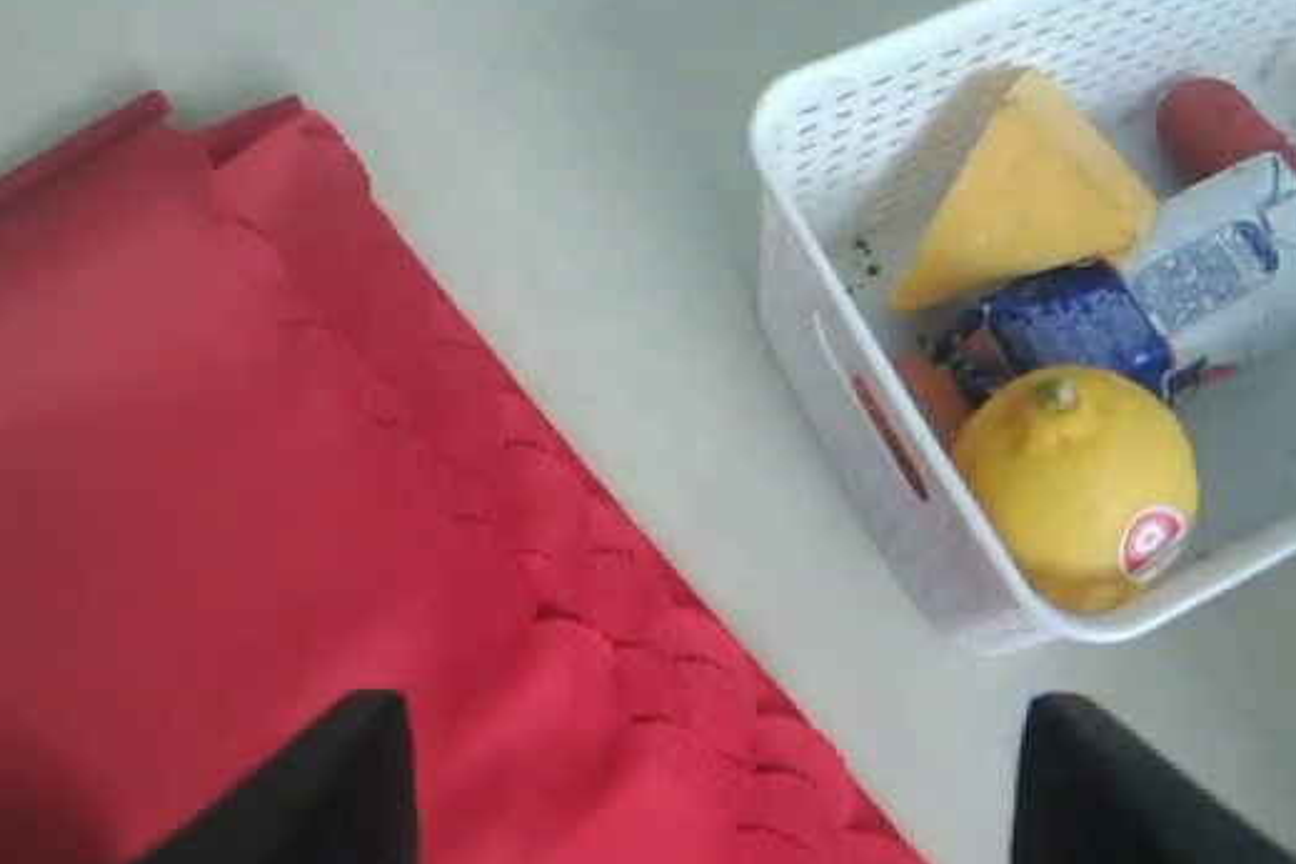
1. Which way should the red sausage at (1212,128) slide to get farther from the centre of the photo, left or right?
right
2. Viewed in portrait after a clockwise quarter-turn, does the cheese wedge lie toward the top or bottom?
bottom
